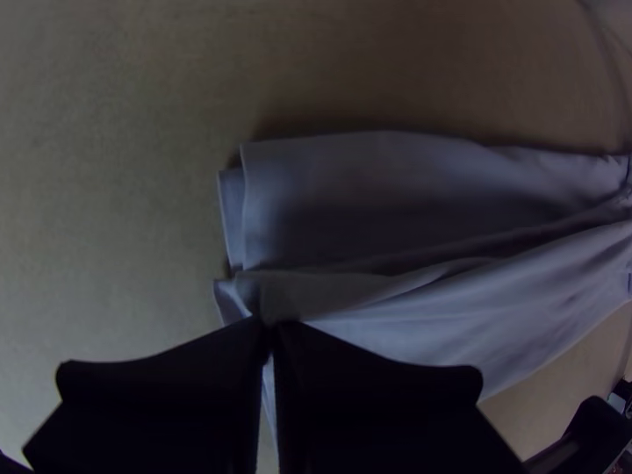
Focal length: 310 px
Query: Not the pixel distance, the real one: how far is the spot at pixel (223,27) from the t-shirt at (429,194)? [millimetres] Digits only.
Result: 143
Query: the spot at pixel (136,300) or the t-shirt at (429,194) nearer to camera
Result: spot at pixel (136,300)
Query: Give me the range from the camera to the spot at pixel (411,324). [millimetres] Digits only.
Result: 155
